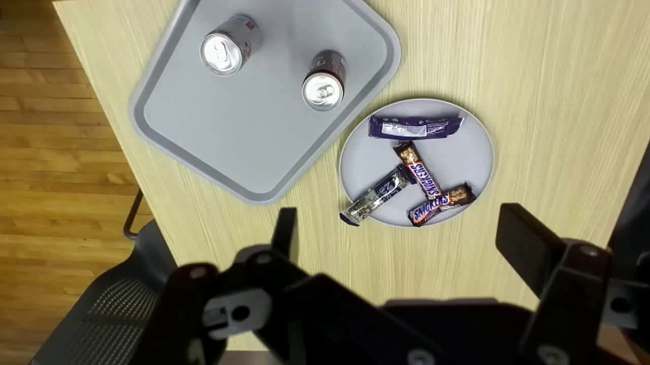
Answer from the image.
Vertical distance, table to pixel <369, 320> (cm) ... 52.2
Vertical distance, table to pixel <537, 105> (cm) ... 0.0
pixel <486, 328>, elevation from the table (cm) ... 51.9
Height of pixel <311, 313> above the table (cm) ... 52.0
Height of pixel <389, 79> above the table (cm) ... 1.7
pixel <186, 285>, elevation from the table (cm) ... 50.9
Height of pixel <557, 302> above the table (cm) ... 51.5
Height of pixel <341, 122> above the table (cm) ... 1.7
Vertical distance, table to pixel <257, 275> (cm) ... 50.2
